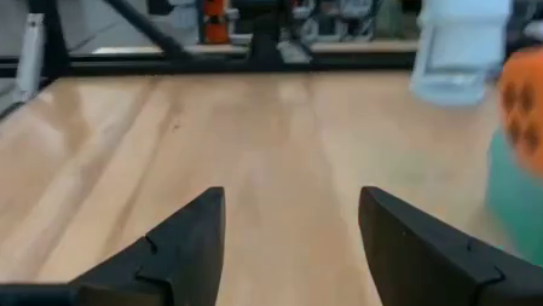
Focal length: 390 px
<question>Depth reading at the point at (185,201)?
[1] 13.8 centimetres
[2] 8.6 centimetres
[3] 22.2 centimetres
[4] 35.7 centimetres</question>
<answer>4</answer>
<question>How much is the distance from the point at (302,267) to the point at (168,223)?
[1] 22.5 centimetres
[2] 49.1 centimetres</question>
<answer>1</answer>
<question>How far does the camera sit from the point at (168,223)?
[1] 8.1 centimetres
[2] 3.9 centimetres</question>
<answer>1</answer>
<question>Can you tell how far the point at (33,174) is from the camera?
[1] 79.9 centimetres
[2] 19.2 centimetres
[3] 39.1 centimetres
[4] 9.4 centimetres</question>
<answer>3</answer>
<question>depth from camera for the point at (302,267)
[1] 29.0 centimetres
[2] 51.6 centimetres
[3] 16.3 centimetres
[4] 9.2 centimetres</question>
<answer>1</answer>
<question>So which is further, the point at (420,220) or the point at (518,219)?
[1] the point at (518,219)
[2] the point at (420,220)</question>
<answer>1</answer>
